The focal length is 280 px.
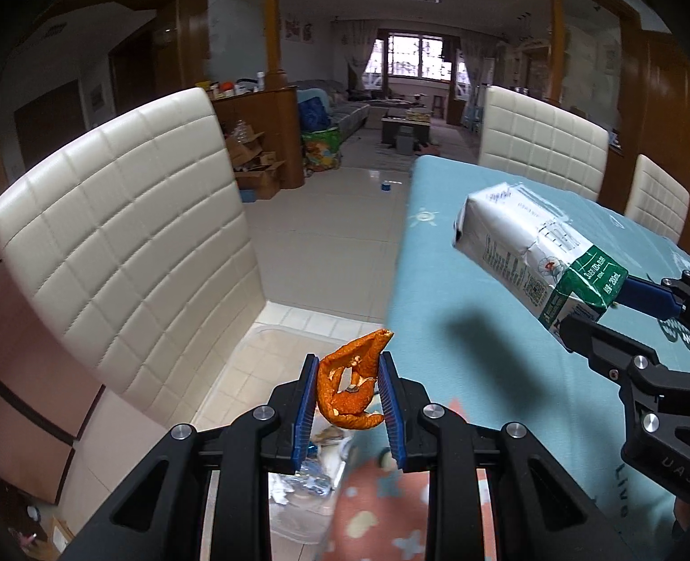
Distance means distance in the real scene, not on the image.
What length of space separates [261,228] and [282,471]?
70.06 inches

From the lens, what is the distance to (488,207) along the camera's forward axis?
0.130m

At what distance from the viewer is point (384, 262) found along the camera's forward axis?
144.2 cm

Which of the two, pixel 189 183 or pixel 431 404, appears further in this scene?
pixel 189 183

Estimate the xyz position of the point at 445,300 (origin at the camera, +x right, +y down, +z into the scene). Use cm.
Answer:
(8.8, 1.7, 22.9)

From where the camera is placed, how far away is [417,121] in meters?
2.665

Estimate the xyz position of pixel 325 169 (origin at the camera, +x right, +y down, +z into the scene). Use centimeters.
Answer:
(-18.2, -102.9, 241.4)

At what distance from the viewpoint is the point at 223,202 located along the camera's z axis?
42.1cm

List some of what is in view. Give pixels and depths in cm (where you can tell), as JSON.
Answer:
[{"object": "clear bin", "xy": [277, 341]}, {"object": "desk", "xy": [483, 345], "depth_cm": 19.2}]

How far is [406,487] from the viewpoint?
0.121 m

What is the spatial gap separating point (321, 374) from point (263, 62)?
2457mm

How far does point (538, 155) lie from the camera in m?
0.521

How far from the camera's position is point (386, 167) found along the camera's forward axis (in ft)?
8.153

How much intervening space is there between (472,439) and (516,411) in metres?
0.126

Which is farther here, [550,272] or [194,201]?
[194,201]

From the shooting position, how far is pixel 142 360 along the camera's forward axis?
0.304 meters

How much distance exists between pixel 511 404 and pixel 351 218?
1688 mm

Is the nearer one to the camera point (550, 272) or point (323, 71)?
point (550, 272)
